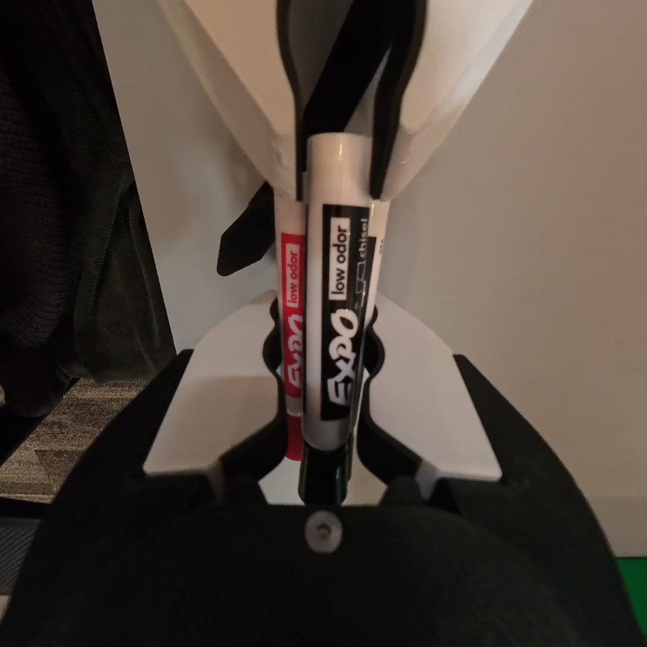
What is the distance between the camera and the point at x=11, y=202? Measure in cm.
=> 18.4 cm
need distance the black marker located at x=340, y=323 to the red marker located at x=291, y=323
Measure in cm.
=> 2.4 cm
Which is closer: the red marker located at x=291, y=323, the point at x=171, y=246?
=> The red marker located at x=291, y=323
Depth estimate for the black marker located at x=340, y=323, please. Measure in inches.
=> 3.8 in
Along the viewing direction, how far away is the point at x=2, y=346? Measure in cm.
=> 24.6 cm
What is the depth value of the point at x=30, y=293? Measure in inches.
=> 8.9 in
